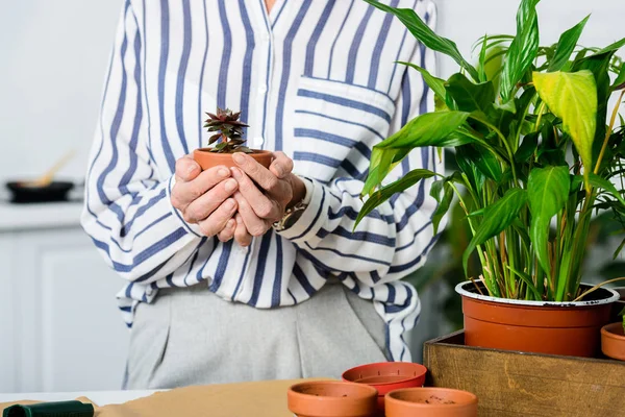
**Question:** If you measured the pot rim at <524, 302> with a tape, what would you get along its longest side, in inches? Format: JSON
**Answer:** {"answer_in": 7}

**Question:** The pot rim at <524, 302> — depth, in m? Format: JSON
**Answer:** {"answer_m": 1.28}

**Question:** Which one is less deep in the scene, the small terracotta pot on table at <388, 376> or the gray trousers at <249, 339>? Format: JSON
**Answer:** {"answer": "small terracotta pot on table"}

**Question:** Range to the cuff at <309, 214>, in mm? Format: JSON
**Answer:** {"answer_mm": 1685}

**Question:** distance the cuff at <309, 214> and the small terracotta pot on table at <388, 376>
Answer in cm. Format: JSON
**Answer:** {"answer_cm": 38}

